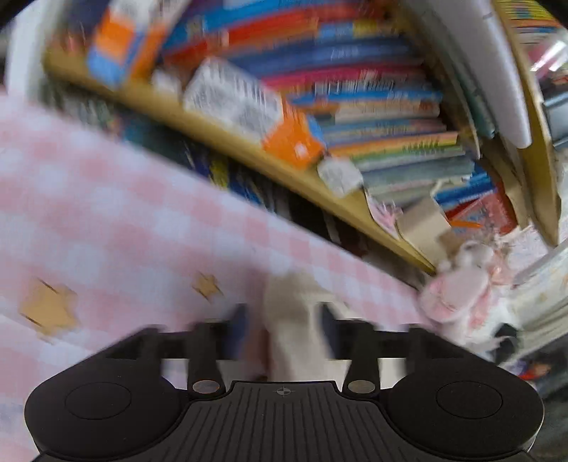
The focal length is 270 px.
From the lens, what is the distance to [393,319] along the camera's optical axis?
32.1 centimetres

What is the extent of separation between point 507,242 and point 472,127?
1.441 ft

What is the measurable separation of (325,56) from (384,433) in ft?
0.954

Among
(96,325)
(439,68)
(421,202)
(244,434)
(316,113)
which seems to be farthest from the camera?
(421,202)

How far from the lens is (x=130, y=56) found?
14.5 centimetres

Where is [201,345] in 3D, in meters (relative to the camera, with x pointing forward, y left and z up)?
(0.081, 0.028, -0.034)

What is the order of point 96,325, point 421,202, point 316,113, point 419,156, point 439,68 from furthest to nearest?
point 421,202
point 419,156
point 316,113
point 439,68
point 96,325

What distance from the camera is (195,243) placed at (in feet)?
0.634

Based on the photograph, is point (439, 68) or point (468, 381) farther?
point (439, 68)

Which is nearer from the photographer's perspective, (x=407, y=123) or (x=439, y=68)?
(x=439, y=68)

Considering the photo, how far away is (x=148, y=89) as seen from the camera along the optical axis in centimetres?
18.4

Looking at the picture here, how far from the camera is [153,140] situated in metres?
0.262

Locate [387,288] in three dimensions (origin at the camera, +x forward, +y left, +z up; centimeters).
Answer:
(35.2, -14.5, -6.3)

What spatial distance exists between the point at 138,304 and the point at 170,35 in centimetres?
24.5

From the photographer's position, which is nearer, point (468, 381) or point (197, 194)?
point (468, 381)

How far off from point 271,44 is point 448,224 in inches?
13.87

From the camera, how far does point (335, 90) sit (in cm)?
24.7

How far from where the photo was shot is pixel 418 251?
1.321 feet

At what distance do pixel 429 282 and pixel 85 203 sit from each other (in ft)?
1.520

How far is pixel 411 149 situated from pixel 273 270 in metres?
0.251

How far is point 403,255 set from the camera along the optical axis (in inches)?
14.90

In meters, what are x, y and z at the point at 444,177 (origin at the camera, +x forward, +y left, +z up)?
(0.347, -0.247, 0.103)

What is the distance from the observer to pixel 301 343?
0.509 ft
